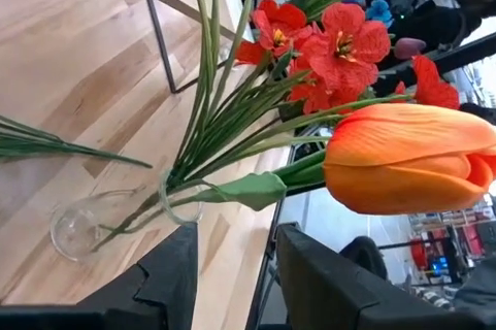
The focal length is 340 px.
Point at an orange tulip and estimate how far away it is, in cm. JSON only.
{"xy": [415, 159], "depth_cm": 7.9}
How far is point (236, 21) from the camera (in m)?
0.406
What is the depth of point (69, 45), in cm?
38.4
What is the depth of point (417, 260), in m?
3.916
